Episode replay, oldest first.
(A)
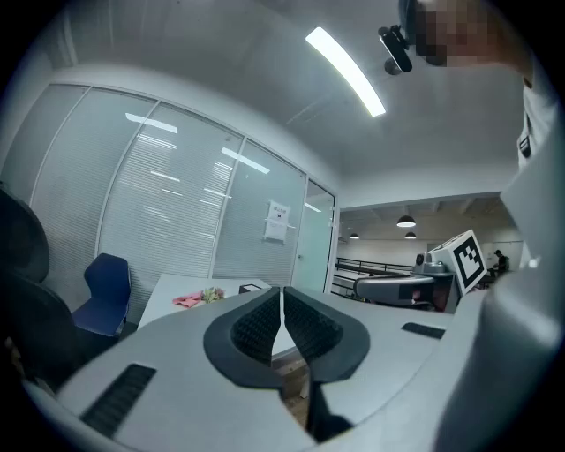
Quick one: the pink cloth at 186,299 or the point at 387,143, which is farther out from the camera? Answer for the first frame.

the point at 387,143

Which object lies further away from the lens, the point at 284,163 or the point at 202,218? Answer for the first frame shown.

the point at 284,163

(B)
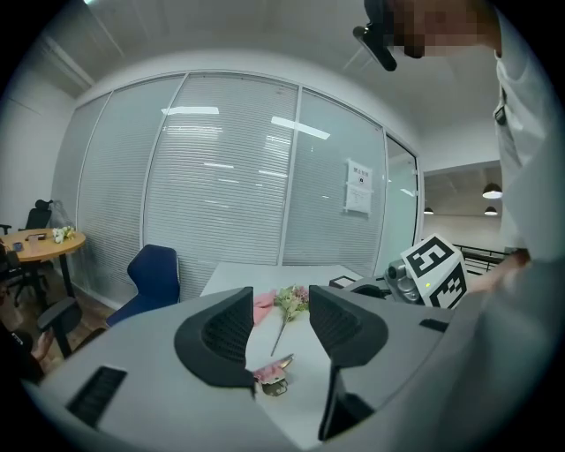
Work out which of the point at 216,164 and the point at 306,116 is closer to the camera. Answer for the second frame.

the point at 216,164

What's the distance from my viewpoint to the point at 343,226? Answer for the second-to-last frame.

5.22 metres

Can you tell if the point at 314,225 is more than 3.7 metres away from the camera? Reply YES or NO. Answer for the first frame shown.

NO

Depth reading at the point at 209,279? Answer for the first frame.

1.11 metres

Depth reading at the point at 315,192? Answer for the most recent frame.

1.04 metres

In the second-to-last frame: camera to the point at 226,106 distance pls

1.28 metres

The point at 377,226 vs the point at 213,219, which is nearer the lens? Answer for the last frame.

the point at 213,219

